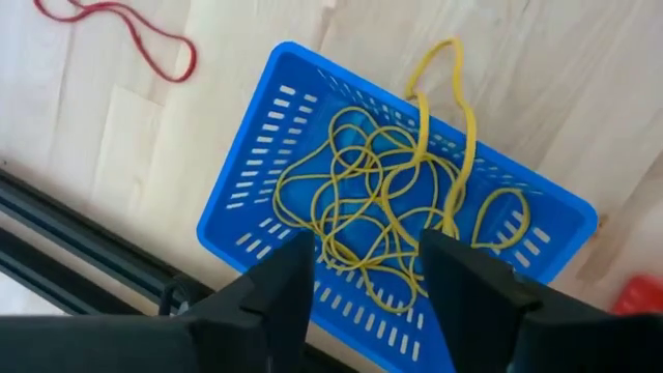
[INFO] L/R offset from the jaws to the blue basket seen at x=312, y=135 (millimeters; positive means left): 24
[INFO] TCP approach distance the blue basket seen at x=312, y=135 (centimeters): 11.1
